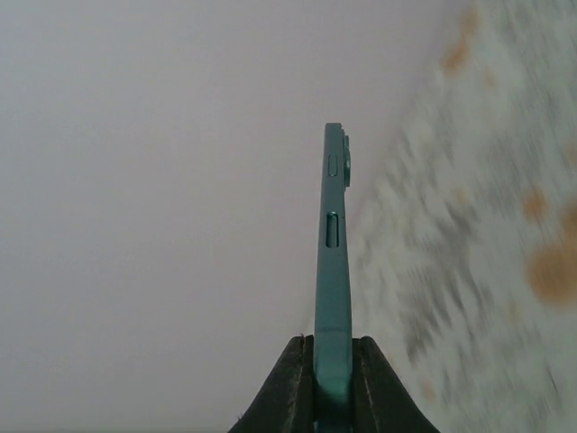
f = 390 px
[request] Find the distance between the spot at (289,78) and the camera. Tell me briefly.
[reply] Estimated at 42.0 centimeters.
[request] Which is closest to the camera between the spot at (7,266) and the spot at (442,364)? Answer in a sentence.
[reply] I'd say the spot at (442,364).
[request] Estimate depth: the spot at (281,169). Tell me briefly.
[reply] 46.2 centimeters.
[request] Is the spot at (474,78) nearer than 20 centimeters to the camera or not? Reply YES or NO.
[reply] NO.
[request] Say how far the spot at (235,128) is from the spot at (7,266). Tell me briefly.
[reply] ~28.3 centimeters
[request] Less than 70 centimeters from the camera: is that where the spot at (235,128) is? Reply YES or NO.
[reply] YES.
